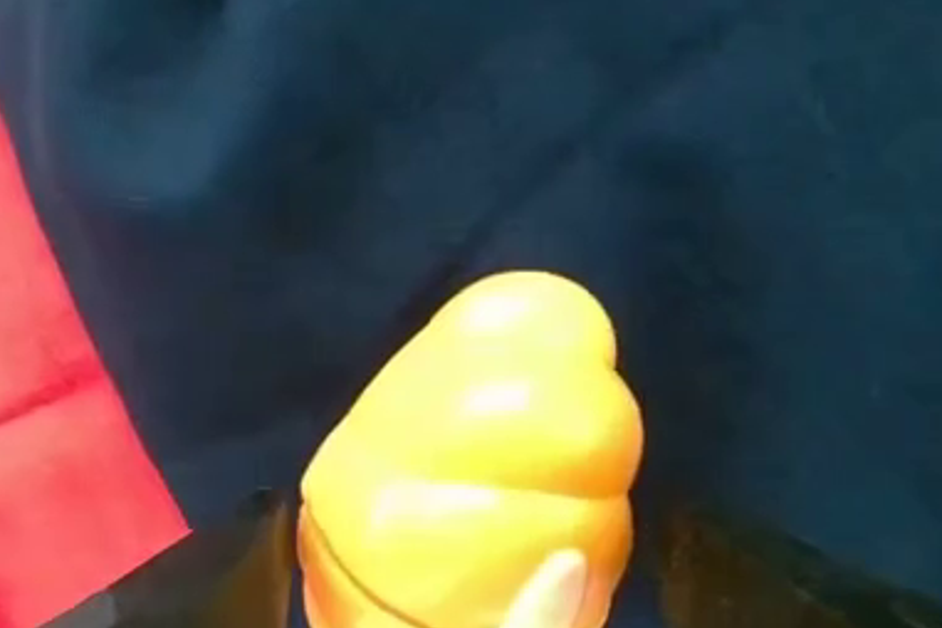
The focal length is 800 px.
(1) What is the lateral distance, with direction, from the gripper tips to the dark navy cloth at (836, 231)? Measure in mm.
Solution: It's 49 millimetres to the right.
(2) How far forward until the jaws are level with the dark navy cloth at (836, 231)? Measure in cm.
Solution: Looks like 1.5 centimetres.
